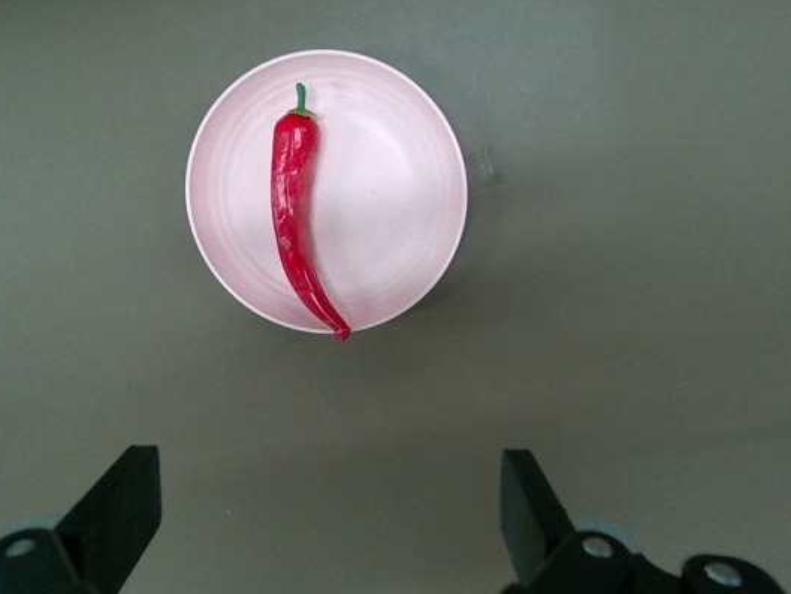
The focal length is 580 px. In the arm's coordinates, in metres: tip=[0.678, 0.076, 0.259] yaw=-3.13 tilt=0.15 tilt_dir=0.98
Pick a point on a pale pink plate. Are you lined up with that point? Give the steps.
Pale pink plate: at (389, 198)
Where the gripper would land: (387, 249)
Error right in the picture ≈ 0.002 m
Error up in the picture ≈ 0.037 m
Picture right, in the arm's axes = (cos(yaw), sin(yaw)) = (cos(-3.13), sin(-3.13)) = (-1.000, -0.012)
Picture up, in the arm's axes = (-sin(yaw), cos(yaw)) = (0.012, -1.000)
Move = error right × picture right + error up × picture up = 0.002 × (-1.000, -0.012) + 0.037 × (0.012, -1.000) = (-0.002, -0.037) m
Target = tip + move = (0.678, 0.076) + (-0.002, -0.037) = (0.676, 0.039) m
Distance to move = √((-0.002)² + (-0.037)²) = 0.037 m
Lined up (within 0.02 m)? 0.037 ≥ 0.02, so no
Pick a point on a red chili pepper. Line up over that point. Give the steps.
Red chili pepper: at (296, 129)
Where the gripper would land: (387, 249)
Error right in the picture ≈ -0.060 m
Error up in the picture ≈ 0.087 m
Picture right, in the arm's axes = (cos(yaw), sin(yaw)) = (cos(-3.13), sin(-3.13)) = (-1.000, -0.012)
Picture up, in the arm's axes = (-sin(yaw), cos(yaw)) = (0.012, -1.000)
Move = error right × picture right + error up × picture up = -0.060 × (-1.000, -0.012) + 0.087 × (0.012, -1.000) = (0.061, -0.086) m
Target = tip + move = (0.678, 0.076) + (0.061, -0.086) = (0.739, -0.010) m
Distance to move = √(0.061² + (-0.086)²) = 0.105 m
Already lined up (within 0.02 m)? 0.105 ≥ 0.02, so no
